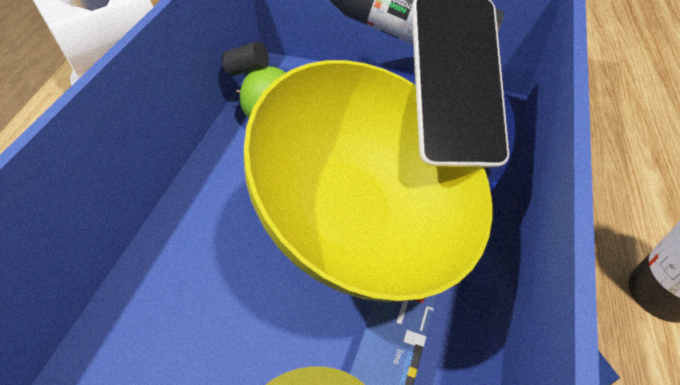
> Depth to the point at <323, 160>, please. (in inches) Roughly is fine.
16 inches
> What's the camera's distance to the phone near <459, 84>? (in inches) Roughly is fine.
15 inches
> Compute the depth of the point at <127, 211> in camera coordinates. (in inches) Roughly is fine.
18 inches
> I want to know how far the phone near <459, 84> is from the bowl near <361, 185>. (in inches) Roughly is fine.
5 inches
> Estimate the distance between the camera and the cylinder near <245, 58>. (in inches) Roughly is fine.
21 inches
